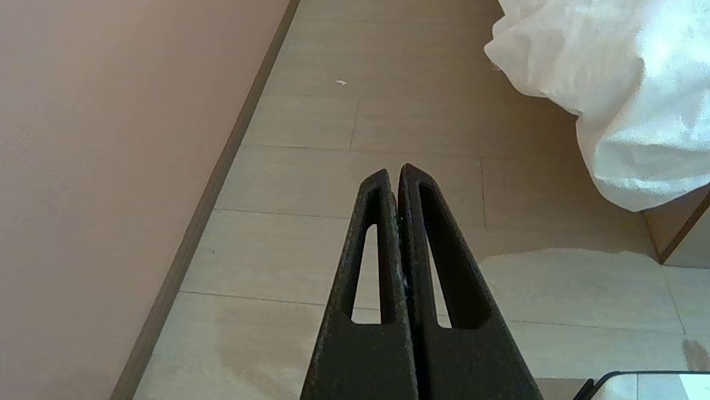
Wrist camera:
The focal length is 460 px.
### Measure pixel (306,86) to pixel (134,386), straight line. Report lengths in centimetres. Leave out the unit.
79.5

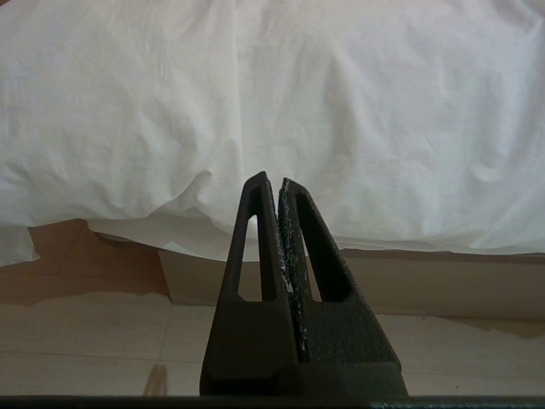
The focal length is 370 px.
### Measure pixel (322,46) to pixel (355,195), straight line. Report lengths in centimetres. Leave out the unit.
16.1

